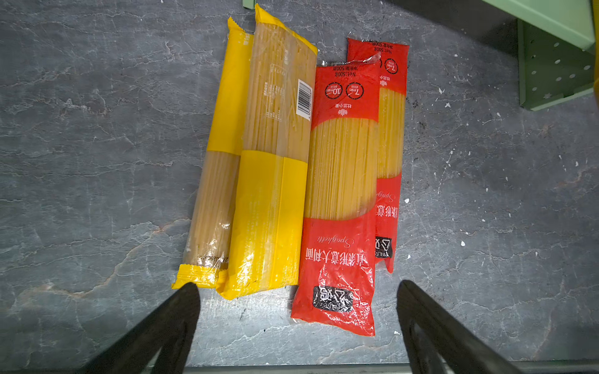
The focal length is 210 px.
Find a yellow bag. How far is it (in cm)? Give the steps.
Location: (273, 166)
Endpoints: (256, 291), (292, 31)
Span in pixels = sqrt((292 - 256)^2 + (291 - 31)^2) = 262 px
Physical span ≈ 25.6 cm
Depth = focal length * physical span / span in pixels = 210 * 25.6 / 262 = 20.5 cm
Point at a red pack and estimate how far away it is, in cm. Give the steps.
Location: (335, 290)
Endpoints: (333, 324), (338, 65)
Span in pixels = sqrt((338 - 333)^2 + (324 - 65)^2) = 259 px
Physical span ≈ 27.3 cm
Depth = focal length * physical span / span in pixels = 210 * 27.3 / 259 = 22.1 cm
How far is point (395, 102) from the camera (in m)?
0.273
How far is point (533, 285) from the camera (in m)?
0.337
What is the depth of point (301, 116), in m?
0.231
